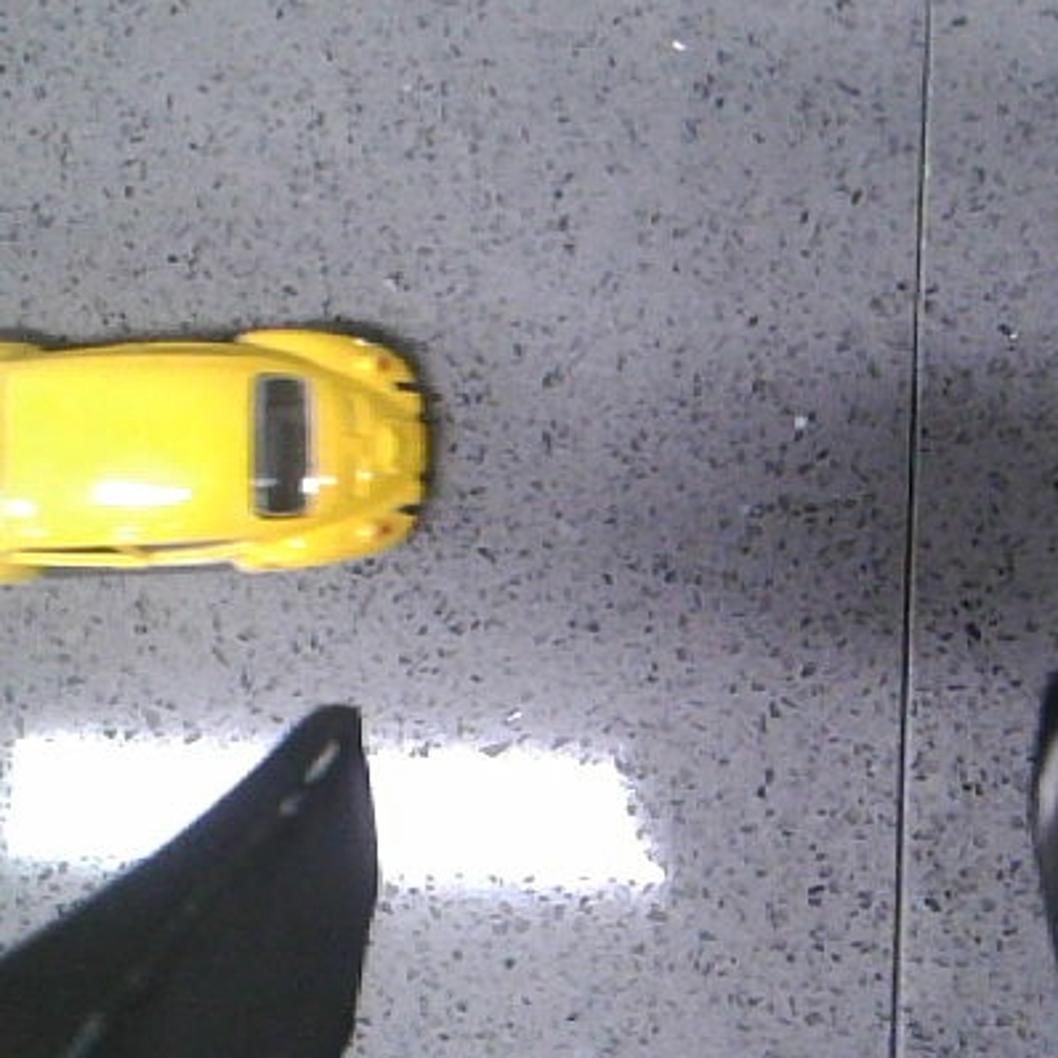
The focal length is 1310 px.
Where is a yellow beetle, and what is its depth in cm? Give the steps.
Location: (261, 450)
Edges: (139, 344), (144, 567)
Size in the image = √((144 − 139)² + (567 − 344)²) = 223 px
True size ≈ 4.2 cm
Distance = focal length × true size ÷ size in the image = 1310 × 4.2 ÷ 223 = 24.7 cm
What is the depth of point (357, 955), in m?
0.105
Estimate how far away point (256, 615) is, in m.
0.269
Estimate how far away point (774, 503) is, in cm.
27.2
